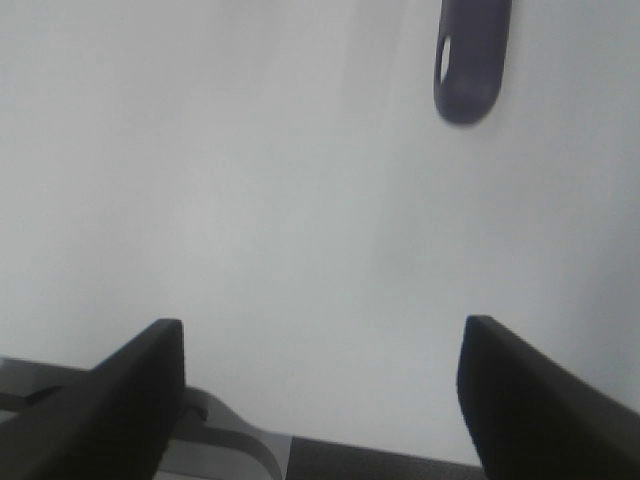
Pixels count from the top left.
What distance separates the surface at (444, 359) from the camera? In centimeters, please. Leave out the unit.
36.6
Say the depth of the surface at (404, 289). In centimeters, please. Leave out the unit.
36.6
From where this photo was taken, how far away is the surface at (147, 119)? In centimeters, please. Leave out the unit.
37.0
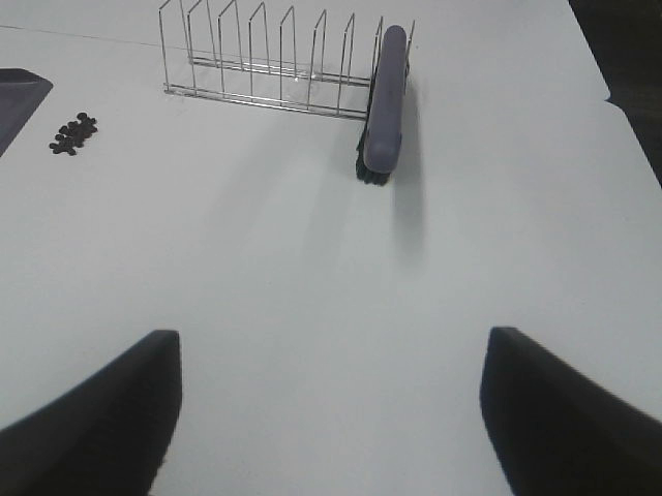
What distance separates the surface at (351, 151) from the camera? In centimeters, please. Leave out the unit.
61.2
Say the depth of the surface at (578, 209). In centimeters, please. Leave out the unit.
56.0
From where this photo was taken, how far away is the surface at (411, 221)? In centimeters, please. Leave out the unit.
53.3
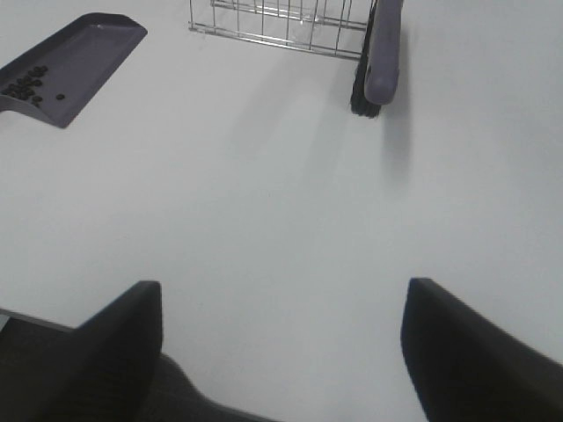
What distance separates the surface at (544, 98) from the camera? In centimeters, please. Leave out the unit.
59.7
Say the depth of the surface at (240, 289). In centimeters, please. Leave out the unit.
40.0
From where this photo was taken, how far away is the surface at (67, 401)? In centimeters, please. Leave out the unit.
6.8
